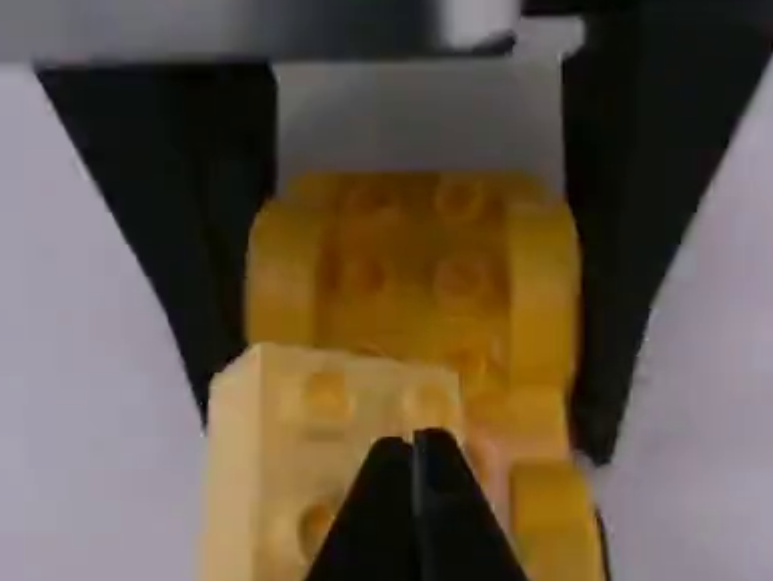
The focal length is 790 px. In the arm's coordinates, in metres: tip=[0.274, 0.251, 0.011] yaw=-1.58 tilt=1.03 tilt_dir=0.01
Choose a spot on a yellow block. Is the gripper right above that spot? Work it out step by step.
Yellow block: at (299, 415)
Where the gripper would land: (424, 546)
Gap right in the image ≈ -0.015 m
Gap up in the image ≈ 0.009 m
Image right, in the arm's axes = (cos(yaw), sin(yaw)) = (cos(-1.58), sin(-1.58)) = (-0.009, -1.000)
Image up, in the arm's axes = (-sin(yaw), cos(yaw)) = (1.000, -0.009)
Move = gap right × image right + gap up × image up = -0.015 × (-0.009, -1.000) + 0.009 × (1.000, -0.009) = (0.009, 0.015) m
Goal = tip + move = (0.274, 0.251) + (0.009, 0.015) = (0.283, 0.266) m
Distance to move = √(0.009² + 0.015²) = 0.017 m
Lined up (within 0.02 m)? 0.017 < 0.02, so yes
